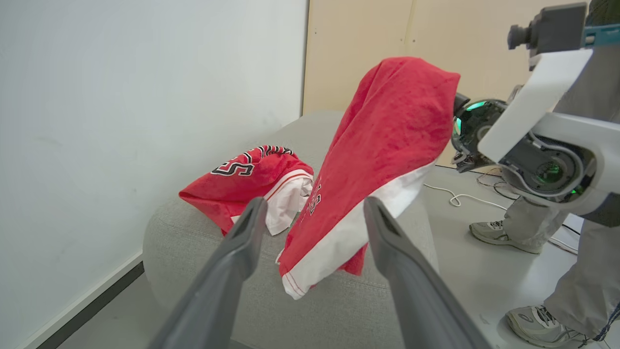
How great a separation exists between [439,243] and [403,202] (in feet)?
2.825

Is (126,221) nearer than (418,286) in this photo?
No

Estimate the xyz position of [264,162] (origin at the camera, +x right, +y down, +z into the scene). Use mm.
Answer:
(-70, -18, 374)

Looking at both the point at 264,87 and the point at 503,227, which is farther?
the point at 264,87

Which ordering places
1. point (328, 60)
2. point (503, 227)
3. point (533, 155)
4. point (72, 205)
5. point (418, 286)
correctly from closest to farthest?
point (418, 286)
point (533, 155)
point (72, 205)
point (503, 227)
point (328, 60)

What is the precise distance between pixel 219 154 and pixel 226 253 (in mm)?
926

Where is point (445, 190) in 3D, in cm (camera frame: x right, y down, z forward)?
(72.5, 8.3, 126.5)

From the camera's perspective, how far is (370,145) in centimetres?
20.2

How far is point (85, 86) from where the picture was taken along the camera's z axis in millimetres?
475

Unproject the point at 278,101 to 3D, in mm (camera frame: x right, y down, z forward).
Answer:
(-170, -395, 1317)

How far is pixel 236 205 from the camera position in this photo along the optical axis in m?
0.390

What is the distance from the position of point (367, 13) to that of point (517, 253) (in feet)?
4.296

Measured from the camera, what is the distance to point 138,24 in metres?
0.556

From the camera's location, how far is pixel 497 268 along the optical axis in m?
0.789

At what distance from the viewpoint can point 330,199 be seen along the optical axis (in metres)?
0.228

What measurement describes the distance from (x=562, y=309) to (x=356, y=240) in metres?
0.707

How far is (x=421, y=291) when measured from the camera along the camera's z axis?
6.3cm

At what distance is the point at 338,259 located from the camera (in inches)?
8.49

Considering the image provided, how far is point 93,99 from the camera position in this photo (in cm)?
49.4

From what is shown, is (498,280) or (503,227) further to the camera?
(503,227)

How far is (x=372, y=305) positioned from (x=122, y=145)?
65.2 cm

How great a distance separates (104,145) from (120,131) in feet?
0.164

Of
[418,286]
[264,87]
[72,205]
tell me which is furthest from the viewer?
[264,87]
